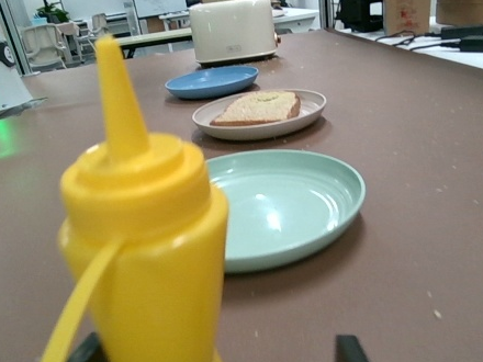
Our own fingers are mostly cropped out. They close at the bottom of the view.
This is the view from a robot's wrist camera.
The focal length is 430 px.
* **the mint-green plate at (294, 201) left or right of hand:** right
* **tool-frame up/down offset to the yellow squeeze bottle at (138, 191):** 6.7 centimeters up
* **left or right from the jaws to the yellow squeeze bottle at (138, 191):** left
